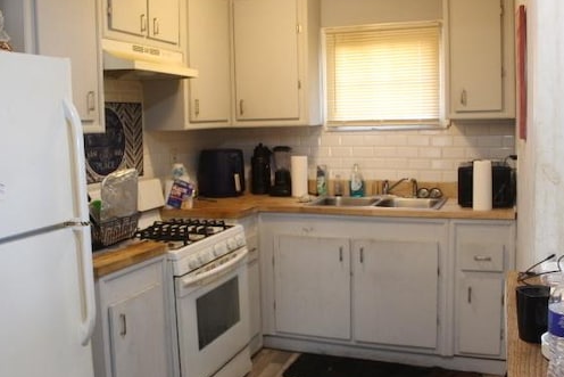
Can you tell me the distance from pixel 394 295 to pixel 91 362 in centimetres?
191

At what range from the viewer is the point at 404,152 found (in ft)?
13.0

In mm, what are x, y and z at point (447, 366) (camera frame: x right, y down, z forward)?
(955, 1023, 3472)

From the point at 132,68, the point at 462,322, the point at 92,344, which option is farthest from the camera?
the point at 462,322

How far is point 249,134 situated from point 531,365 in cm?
326

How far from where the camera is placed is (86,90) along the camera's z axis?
9.03ft

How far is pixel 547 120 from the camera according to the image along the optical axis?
182cm

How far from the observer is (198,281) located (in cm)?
288

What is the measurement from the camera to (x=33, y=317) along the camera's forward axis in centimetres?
180

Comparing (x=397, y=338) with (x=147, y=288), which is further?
(x=397, y=338)

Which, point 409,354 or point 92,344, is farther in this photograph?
point 409,354

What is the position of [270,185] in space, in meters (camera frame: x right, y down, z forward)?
(-0.08, -0.02, 4.19)

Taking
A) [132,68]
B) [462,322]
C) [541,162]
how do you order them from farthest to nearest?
[462,322]
[132,68]
[541,162]

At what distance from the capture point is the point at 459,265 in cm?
334

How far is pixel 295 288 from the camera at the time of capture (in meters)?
3.69

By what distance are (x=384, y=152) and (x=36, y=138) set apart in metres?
2.63

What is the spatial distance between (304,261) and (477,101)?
139 cm

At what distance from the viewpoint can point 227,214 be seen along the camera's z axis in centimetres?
341

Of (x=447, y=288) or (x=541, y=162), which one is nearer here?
(x=541, y=162)

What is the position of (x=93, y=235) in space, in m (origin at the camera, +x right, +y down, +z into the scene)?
(-0.81, 0.20, 2.59)

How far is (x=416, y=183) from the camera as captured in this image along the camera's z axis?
3936 mm

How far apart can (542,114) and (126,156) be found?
2.37 metres

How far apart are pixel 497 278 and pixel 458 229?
0.33 metres
